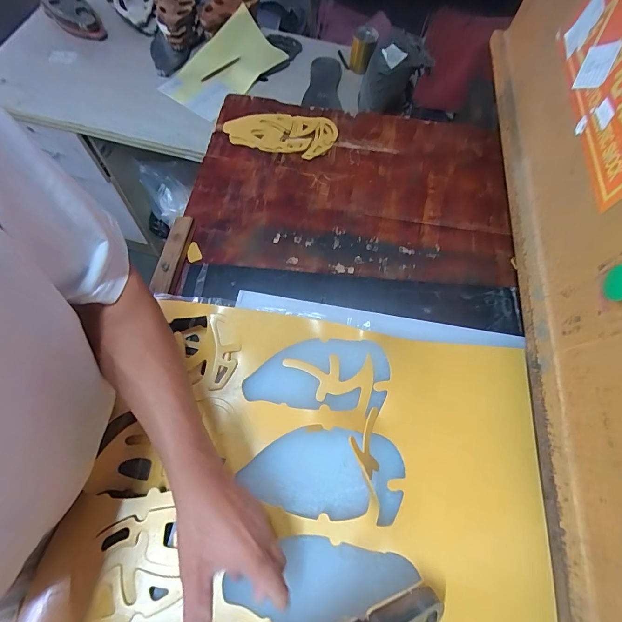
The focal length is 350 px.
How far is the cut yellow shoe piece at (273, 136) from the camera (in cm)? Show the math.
Edges: (222, 130), (337, 137)
Physical size ≈ 24.9 cm
Size in the image = √((337 - 222)² + (137 - 130)²) = 115 px
Distance = focal length × physical size / size in the image = 350 × 24.9 / 115 = 75.8 cm
